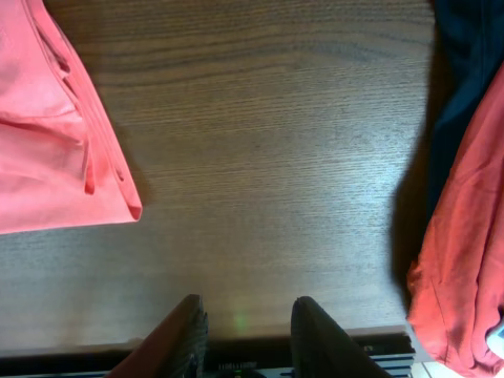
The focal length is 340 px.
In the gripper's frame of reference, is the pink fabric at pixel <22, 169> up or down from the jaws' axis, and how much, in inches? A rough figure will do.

1 inch down

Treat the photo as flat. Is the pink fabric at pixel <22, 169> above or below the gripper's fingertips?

above

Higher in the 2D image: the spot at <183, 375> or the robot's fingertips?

the robot's fingertips

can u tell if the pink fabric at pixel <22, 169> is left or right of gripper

left

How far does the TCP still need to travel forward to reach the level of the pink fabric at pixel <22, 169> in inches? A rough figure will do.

7 inches

